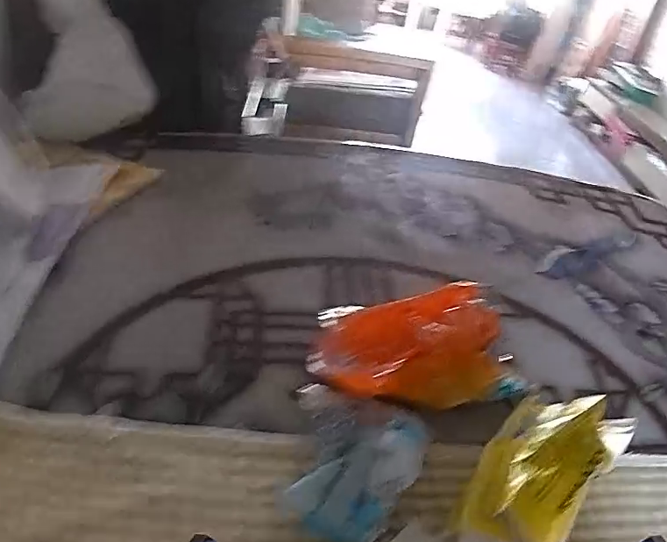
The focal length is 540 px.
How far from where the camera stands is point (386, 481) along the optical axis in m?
0.221

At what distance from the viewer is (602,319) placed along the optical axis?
0.406 metres

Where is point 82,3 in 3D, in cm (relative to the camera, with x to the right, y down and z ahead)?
(-30.8, -33.5, 54.3)

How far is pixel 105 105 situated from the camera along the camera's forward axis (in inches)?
21.06

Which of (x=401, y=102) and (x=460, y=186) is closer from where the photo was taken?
(x=460, y=186)

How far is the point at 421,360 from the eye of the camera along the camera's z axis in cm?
27.7

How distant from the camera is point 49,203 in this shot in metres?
0.428

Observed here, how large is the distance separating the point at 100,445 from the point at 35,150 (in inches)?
15.85

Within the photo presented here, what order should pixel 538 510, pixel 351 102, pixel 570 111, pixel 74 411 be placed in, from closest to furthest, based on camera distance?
pixel 538 510 < pixel 74 411 < pixel 351 102 < pixel 570 111

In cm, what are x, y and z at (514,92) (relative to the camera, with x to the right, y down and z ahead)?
(138.0, -150.7, 405.5)

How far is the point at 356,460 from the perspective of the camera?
0.751 feet

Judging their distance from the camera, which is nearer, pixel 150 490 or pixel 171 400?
pixel 150 490

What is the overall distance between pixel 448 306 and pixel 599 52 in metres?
4.515

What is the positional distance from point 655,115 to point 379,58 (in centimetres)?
219.5

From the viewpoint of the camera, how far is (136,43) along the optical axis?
0.602 metres

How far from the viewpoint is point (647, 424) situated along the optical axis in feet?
1.027

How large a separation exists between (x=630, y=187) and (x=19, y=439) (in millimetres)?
3291

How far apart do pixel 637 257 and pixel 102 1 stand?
2.249 feet

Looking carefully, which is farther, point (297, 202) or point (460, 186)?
point (460, 186)

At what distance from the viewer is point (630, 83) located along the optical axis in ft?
10.400

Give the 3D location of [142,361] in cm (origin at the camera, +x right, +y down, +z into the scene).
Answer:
(-11.8, 5.0, 31.3)

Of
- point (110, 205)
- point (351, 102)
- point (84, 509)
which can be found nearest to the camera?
point (84, 509)

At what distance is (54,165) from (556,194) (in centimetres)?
54.8
